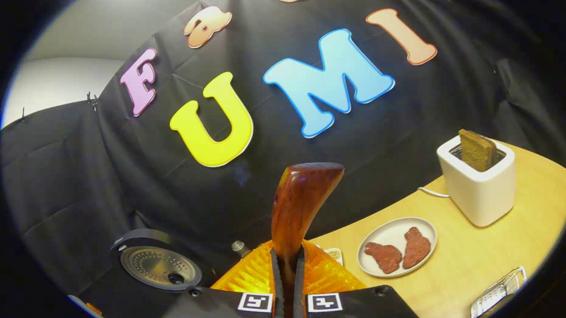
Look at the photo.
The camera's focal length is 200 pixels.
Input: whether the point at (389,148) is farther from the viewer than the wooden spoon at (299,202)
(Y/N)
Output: Y
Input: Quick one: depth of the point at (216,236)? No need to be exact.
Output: 77 cm
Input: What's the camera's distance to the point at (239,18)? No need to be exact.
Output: 55 cm
